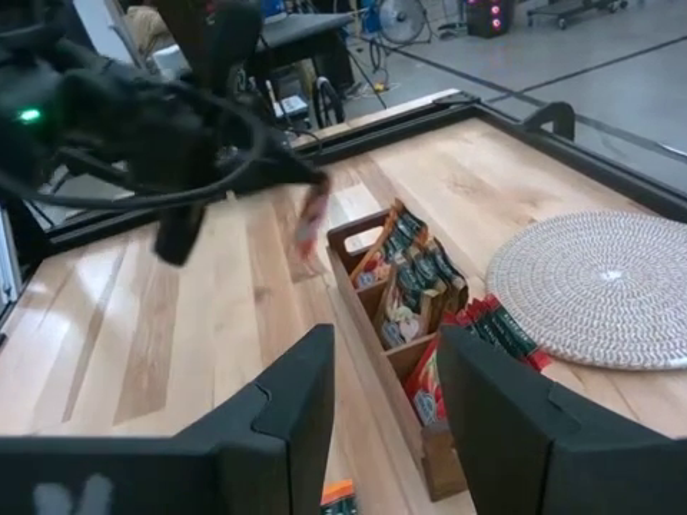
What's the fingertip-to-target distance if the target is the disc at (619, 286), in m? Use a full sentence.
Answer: From the end effector fingertips to the disc at (619, 286) it is 0.335m.
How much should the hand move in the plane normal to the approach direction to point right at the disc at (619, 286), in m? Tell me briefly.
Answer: Move 0.211m to the right and 0.093m down.
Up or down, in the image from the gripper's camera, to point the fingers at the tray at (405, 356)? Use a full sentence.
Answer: To be aimed dead at the tray at (405, 356), I should move in my camera view down.
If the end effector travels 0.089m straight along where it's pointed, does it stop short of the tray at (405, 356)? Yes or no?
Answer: Yes.
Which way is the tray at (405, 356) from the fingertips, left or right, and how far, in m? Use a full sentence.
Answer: The left-right offset of the tray at (405, 356) with respect to the end effector is 0.033m to the right.
